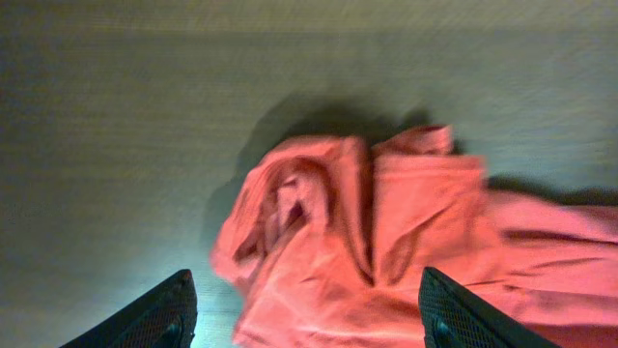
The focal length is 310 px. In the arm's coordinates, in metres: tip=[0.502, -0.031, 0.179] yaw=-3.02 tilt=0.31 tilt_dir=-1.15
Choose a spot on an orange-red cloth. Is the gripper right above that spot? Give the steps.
Orange-red cloth: at (349, 217)
Going straight down, the gripper lands at: (326, 189)
Error right in the picture ≈ 0.018 m
Error up in the picture ≈ -0.020 m
Picture right, in the arm's axes = (cos(yaw), sin(yaw)) = (cos(-3.02), sin(-3.02)) = (-0.993, -0.121)
Picture up, in the arm's axes = (-sin(yaw), cos(yaw)) = (0.121, -0.993)
Move = error right · picture right + error up · picture up = 0.018 · (-0.993, -0.121) + (-0.020) · (0.121, -0.993) = (-0.020, 0.018) m
Goal = tip + move = (0.502, -0.031) + (-0.020, 0.018) = (0.482, -0.013) m
Distance to move = √((-0.020)² + 0.018²) = 0.027 m
Lined up (within 0.02 m)? 0.027 ≥ 0.02, so no
